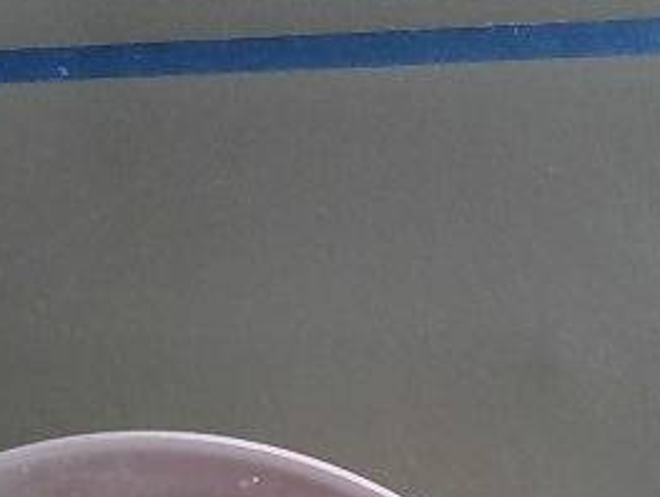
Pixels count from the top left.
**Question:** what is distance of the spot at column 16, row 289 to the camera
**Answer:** ~0.326 meters

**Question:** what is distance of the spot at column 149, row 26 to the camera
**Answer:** ~0.339 meters

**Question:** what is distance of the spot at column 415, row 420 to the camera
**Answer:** ~0.318 meters

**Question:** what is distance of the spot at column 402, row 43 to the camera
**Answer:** ~0.336 meters

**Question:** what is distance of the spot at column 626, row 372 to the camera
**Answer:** ~0.319 meters

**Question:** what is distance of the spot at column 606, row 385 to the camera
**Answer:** ~0.319 meters

